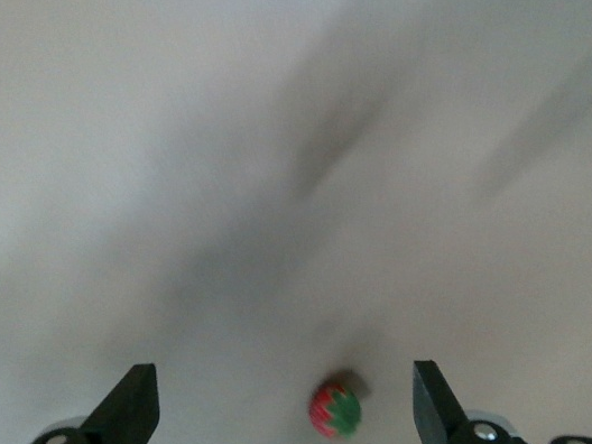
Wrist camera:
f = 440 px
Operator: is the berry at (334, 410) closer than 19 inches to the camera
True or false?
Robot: true
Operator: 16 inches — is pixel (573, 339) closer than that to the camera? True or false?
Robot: true
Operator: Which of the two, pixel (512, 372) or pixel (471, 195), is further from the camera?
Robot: pixel (512, 372)
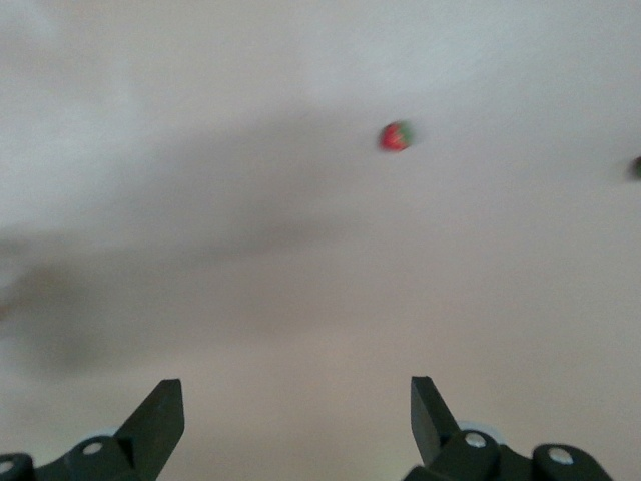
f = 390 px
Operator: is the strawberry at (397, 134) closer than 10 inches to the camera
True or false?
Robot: false
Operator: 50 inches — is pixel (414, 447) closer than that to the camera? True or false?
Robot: true
